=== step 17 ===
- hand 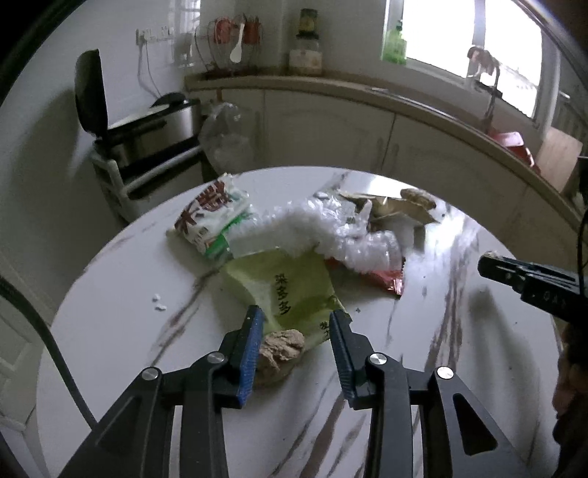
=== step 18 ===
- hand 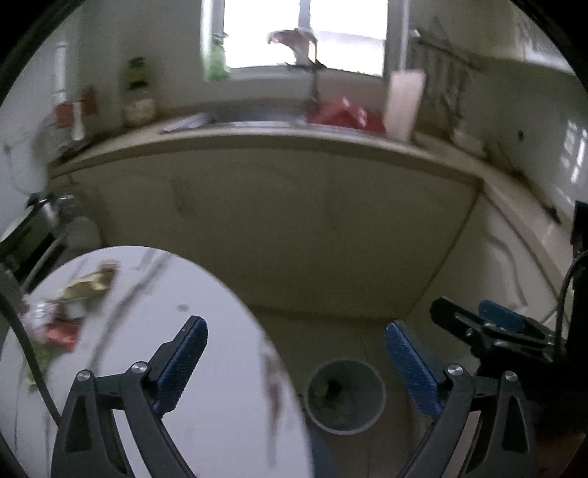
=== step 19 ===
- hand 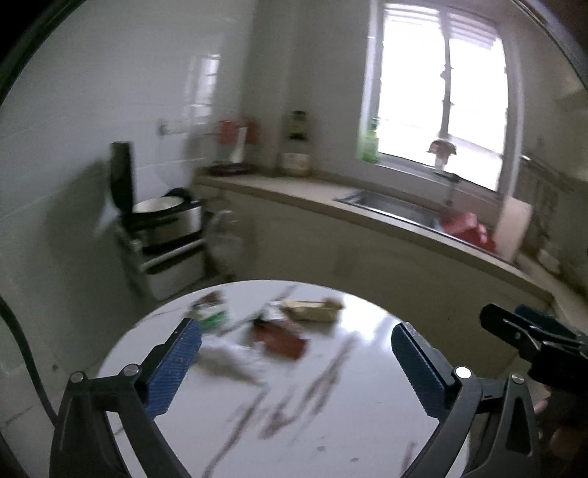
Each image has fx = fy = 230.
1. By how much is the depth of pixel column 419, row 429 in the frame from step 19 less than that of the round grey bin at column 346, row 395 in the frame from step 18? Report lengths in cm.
57.2 cm
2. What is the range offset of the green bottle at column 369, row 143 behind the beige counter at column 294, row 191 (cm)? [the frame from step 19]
22.2 cm
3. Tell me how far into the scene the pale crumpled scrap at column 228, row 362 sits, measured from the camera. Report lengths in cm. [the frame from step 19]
28.3 cm
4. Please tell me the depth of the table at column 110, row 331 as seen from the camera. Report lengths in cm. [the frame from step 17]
14.8 cm
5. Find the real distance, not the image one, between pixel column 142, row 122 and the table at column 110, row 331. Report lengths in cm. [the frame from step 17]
62.3 cm
